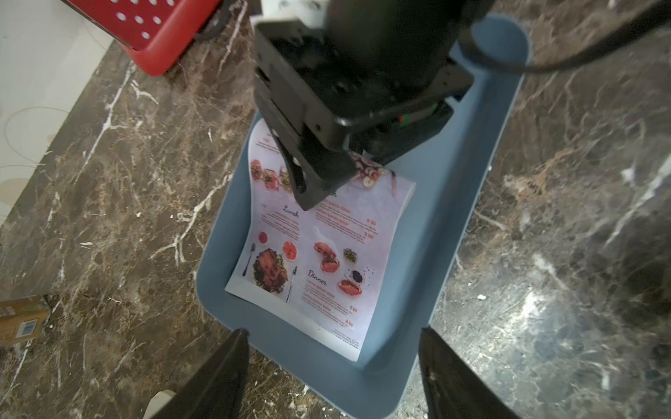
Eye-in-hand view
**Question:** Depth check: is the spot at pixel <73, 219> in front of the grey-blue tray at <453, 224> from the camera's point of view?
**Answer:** No.

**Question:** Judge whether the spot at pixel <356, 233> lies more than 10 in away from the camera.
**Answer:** No.

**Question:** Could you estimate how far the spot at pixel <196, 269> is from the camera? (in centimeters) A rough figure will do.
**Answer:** Its depth is about 26 cm.

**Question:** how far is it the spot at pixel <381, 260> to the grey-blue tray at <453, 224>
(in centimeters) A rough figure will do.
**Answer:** Estimated: 6 cm.

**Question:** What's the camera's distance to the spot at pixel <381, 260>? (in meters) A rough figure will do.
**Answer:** Roughly 0.17 m from the viewpoint.

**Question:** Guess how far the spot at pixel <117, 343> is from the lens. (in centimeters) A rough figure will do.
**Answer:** 28 cm, roughly.

